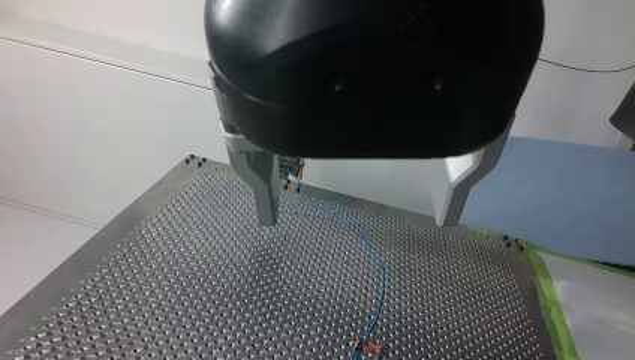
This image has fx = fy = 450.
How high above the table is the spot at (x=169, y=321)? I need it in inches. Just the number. 0.0
